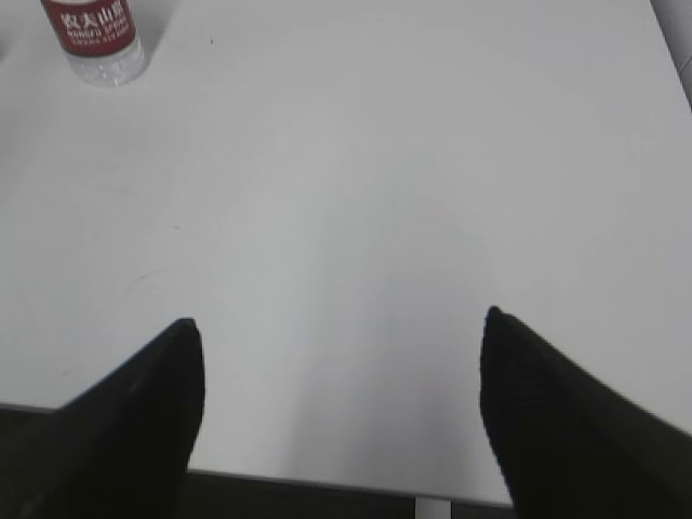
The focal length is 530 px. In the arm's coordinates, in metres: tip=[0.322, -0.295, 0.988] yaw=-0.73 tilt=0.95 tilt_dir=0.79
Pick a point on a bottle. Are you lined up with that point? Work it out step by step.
Bottle: pixel (98, 37)
Going straight down, the gripper lands at: (312, 469)
Offset right in the picture: about -0.177 m
Offset up in the picture: about 0.321 m
Picture right, in the arm's axes = (cos(yaw), sin(yaw)) = (cos(-0.73), sin(-0.73)) = (0.745, -0.667)
Picture up, in the arm's axes = (-sin(yaw), cos(yaw)) = (0.667, 0.745)
Move = offset right * picture right + offset up * picture up = -0.177 * (0.745, -0.667) + 0.321 * (0.667, 0.745) = (0.082, 0.357) m
New position = tip + move = (0.322, -0.295) + (0.082, 0.357) = (0.404, 0.062) m
Length of the move = sqrt(0.082^2 + 0.357^2) = 0.366 m
Lined up (within 0.02 m)? 0.366 >= 0.02, so no
